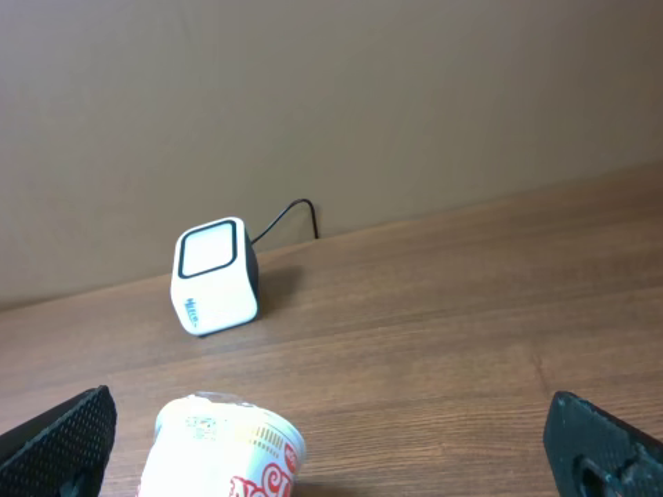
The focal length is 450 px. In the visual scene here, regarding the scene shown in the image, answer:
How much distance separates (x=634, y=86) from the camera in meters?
0.519

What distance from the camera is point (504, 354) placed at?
0.348 meters

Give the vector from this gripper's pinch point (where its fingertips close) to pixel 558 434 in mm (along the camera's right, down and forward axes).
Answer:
(46, 3, -5)

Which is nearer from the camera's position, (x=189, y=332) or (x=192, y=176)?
(x=189, y=332)

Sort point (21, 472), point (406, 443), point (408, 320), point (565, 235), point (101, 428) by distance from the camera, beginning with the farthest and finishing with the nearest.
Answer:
point (565, 235) → point (408, 320) → point (406, 443) → point (101, 428) → point (21, 472)

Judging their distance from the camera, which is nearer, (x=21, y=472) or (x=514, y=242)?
(x=21, y=472)

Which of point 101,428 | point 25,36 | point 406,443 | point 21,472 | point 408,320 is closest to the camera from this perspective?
point 21,472

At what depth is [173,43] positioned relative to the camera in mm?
539

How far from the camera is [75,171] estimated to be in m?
0.631

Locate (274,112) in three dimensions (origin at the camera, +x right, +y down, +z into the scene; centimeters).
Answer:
(-7.3, -17.3, 57.0)

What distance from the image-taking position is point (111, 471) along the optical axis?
357 millimetres

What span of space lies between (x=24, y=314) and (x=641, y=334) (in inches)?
32.61

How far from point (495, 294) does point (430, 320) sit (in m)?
0.067

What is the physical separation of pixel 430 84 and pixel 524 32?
11.5cm

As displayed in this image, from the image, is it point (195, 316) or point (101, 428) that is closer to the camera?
point (101, 428)

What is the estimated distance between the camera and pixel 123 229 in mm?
671

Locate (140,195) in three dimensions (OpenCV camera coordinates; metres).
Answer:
(-0.275, -0.076, 0.641)

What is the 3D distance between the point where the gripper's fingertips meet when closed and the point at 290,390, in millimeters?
302

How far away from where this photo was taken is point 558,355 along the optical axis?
33.1 cm

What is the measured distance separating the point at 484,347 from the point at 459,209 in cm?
27.8

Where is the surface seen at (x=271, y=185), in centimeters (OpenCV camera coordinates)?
(-8.3, -8.6, 61.7)

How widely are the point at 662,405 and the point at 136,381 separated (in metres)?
0.449

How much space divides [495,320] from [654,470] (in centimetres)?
33.6

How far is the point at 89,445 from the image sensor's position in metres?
0.085

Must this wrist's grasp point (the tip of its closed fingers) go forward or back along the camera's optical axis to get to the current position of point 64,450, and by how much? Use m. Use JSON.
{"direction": "back", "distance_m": 0.018}

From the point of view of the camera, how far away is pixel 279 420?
258 millimetres

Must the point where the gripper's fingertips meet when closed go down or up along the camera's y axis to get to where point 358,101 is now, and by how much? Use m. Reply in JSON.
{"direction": "up", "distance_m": 0.217}
